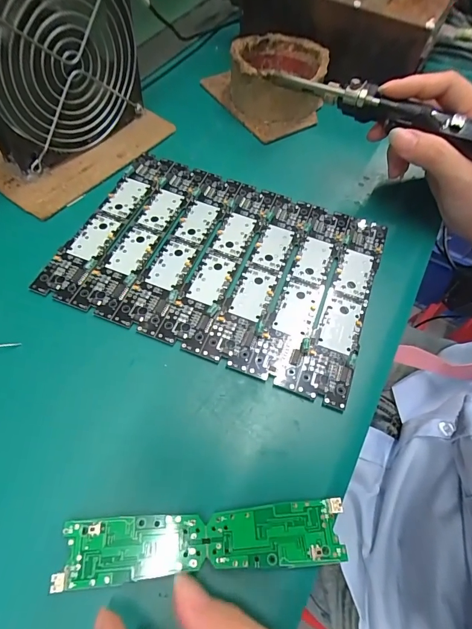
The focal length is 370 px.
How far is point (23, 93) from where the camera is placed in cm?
23.5

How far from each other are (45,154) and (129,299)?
14.0cm

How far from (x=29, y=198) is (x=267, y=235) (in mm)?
174

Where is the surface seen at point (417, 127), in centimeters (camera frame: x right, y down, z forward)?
(11.6, -11.9, 23.6)

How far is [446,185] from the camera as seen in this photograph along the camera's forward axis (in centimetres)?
24.2

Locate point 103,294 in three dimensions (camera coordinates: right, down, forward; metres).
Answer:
(-0.083, -0.013, 0.231)

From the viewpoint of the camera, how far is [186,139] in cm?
32.1

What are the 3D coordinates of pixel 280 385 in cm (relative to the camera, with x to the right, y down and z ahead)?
(2.5, 4.0, 21.1)

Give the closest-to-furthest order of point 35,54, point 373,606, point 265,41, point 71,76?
point 35,54 → point 71,76 → point 373,606 → point 265,41

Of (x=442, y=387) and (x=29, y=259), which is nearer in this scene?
(x=29, y=259)

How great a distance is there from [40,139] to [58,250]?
86 mm

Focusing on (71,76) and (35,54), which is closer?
(35,54)

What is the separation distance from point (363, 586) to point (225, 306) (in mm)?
272

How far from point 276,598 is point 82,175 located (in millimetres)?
294

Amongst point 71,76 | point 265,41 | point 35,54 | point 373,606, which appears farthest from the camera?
point 265,41

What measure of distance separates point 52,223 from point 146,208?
6.5cm

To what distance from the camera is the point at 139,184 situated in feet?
0.925

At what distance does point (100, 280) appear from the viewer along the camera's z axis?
237 mm

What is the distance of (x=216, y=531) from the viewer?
0.171 m

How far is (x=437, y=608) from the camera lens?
25.2cm

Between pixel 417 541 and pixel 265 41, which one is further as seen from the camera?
pixel 265 41

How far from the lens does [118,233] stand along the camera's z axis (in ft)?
0.842

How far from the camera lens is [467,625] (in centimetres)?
24.2
